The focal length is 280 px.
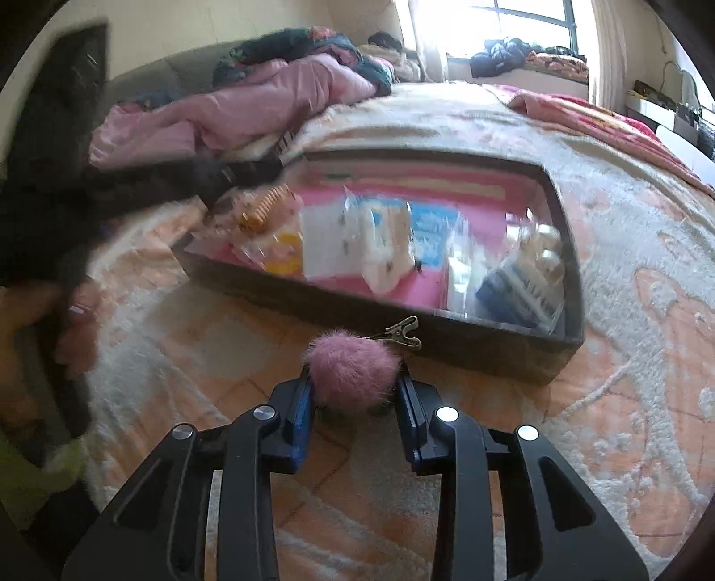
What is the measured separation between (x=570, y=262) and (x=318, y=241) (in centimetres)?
16.6

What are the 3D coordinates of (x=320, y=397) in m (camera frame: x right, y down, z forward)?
(-0.013, 0.040, 0.100)

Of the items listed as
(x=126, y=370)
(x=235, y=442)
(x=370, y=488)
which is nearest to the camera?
(x=235, y=442)

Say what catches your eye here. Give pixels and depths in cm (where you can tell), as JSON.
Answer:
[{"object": "blanket", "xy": [626, 313]}, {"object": "pink fuzzy clip", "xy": [355, 376], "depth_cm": 9.8}]

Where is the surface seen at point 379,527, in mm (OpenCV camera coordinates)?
(10, 91, 78)

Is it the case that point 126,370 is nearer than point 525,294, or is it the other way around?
point 525,294

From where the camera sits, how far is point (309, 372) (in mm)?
102

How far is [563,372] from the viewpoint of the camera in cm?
11.1

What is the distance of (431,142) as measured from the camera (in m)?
0.378

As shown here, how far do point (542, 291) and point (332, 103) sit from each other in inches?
35.06

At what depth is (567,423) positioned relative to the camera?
91mm

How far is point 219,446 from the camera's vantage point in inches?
2.53

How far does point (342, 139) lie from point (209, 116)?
413 mm

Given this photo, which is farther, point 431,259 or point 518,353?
point 431,259

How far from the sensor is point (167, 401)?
13.4 centimetres

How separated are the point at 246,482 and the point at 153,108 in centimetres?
122.3

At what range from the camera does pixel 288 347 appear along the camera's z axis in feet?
0.509

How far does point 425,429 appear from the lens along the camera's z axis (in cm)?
7.3
